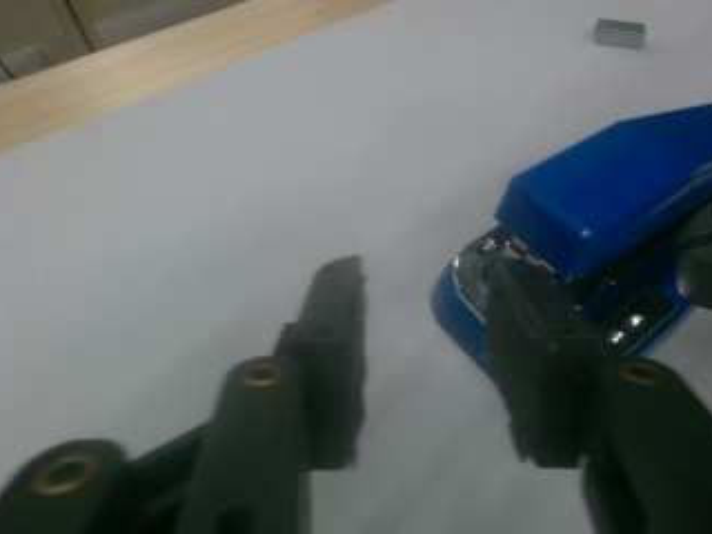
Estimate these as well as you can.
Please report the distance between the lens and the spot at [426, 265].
165 millimeters
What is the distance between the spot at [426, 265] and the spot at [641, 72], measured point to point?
166 millimeters
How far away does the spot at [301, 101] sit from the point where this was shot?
226 millimeters
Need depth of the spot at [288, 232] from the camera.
177 millimeters
